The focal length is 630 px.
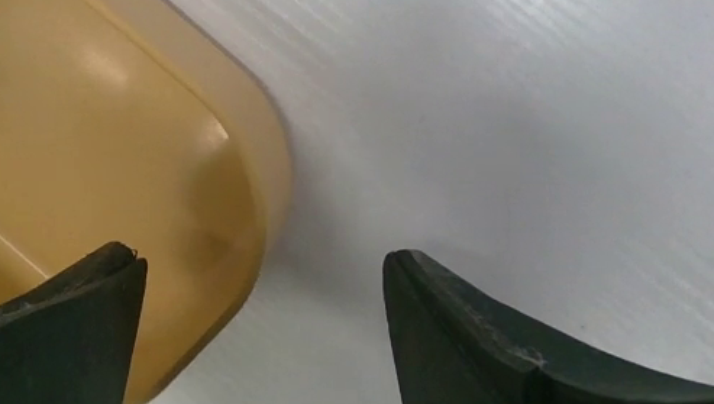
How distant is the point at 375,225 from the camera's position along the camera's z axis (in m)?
0.18

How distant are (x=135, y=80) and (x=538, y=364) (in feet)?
0.44

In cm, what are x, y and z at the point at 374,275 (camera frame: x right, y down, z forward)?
(0.4, 2.1, 18.1)

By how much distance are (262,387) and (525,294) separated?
84 mm

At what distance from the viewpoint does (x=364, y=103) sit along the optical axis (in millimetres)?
166

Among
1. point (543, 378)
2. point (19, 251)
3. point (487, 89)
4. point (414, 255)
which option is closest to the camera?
point (543, 378)

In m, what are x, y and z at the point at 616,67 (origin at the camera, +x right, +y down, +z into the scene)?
(0.061, -0.032, 0.158)

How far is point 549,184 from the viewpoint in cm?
16.8

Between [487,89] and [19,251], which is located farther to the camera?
[19,251]

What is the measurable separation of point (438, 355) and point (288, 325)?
0.09m

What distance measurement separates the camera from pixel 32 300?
0.10 metres

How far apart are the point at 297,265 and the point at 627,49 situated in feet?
0.33

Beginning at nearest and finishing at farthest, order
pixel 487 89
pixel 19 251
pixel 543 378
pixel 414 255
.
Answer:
1. pixel 543 378
2. pixel 414 255
3. pixel 487 89
4. pixel 19 251

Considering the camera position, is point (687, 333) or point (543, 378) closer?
point (543, 378)

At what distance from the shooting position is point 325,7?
15.9 cm

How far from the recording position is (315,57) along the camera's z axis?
0.534 ft

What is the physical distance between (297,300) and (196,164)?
0.164 feet

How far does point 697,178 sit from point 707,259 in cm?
2.2

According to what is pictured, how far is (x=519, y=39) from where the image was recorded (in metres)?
0.16

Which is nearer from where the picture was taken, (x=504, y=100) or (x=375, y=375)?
(x=504, y=100)

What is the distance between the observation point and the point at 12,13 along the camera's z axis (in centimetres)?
16.5

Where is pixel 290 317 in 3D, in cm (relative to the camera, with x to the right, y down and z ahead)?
(-2.1, 3.5, 18.8)

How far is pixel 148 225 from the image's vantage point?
7.17 inches
